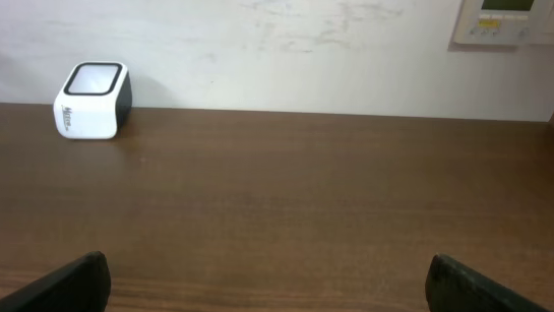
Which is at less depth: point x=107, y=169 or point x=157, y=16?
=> Point x=107, y=169.
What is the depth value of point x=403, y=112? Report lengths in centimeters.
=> Approximately 65.4 cm.
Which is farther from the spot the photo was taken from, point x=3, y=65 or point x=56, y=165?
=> Point x=3, y=65.
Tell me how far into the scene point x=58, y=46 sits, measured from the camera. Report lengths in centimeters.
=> Approximately 56.2 cm.
